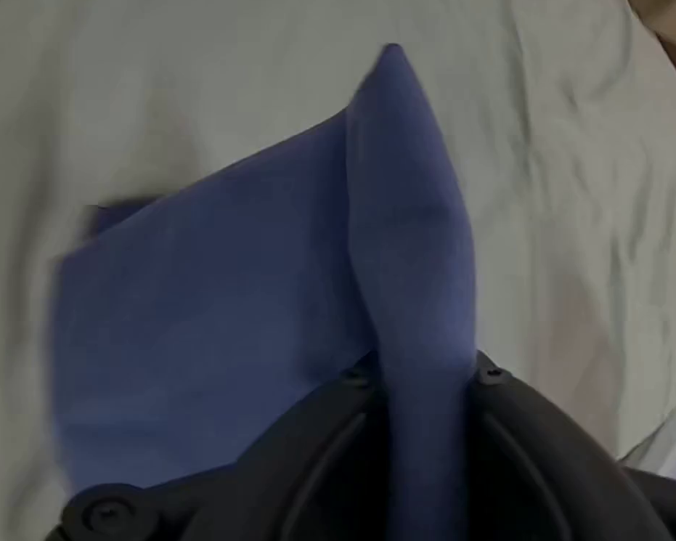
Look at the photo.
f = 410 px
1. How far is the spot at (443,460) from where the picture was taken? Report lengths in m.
Approx. 0.089 meters.
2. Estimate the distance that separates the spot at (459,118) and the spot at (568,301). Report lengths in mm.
Approx. 183 millimeters.
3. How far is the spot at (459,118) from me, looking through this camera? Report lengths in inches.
Approx. 12.4 inches.
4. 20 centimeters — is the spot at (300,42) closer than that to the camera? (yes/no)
No.
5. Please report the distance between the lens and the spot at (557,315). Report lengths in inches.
Approx. 11.9 inches.
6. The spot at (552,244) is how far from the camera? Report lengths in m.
Approx. 0.318 meters.
